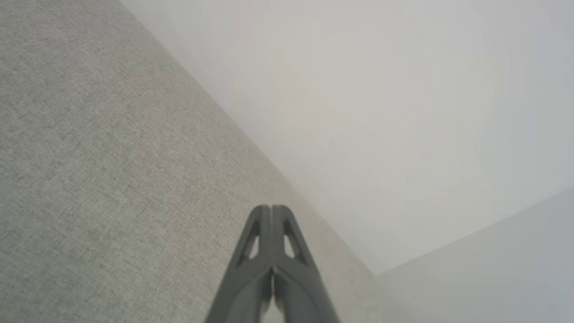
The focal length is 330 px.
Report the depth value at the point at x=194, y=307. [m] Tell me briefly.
Along the camera's viewing axis, the point at x=194, y=307 is 0.216 m out.
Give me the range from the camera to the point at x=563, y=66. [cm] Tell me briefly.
Measured from the camera, the point at x=563, y=66 is 57.8 cm away.
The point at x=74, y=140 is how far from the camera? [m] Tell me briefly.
Along the camera's viewing axis, the point at x=74, y=140 is 0.215 m out.
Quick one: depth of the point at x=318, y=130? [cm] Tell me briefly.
The point at x=318, y=130 is at a depth of 66.4 cm.
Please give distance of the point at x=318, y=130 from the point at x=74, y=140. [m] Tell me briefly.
A string stretched from the point at x=318, y=130 to the point at x=74, y=140 would measure 0.495 m.
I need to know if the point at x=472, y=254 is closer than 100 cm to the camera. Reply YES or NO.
YES.
